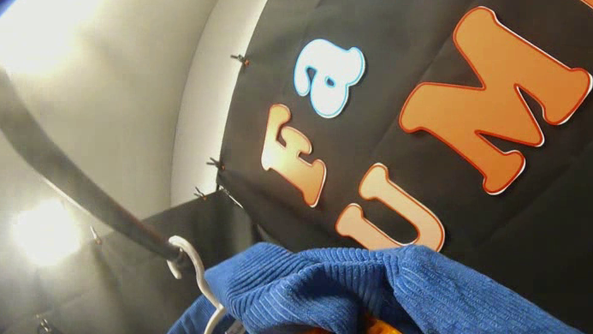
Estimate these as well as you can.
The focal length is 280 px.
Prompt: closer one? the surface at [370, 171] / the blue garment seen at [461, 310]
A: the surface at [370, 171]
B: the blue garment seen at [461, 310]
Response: B

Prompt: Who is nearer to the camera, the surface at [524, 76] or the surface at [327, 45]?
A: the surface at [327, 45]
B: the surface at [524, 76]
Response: B

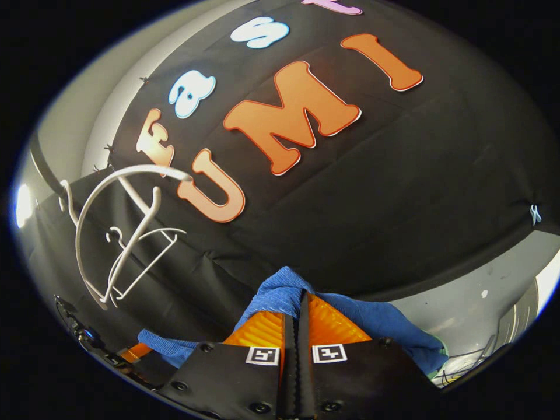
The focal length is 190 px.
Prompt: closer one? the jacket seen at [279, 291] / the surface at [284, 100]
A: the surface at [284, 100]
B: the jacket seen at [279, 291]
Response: B

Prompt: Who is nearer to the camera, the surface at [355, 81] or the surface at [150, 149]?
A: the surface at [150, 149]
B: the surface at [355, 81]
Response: B

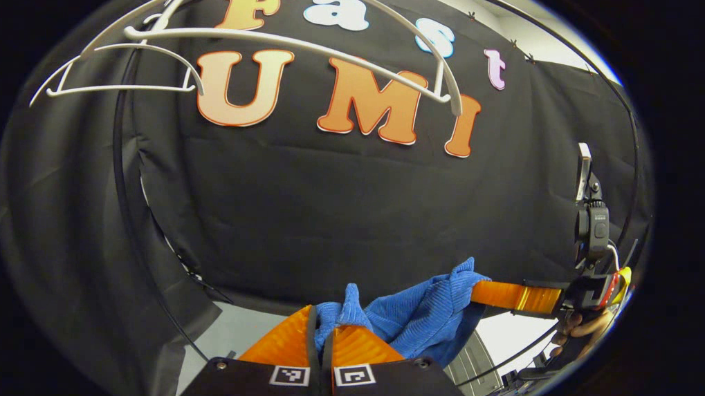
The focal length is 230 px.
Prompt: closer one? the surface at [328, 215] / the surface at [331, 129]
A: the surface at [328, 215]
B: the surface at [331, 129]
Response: B

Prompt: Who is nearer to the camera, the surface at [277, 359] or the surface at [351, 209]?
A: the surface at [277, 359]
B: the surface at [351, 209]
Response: A

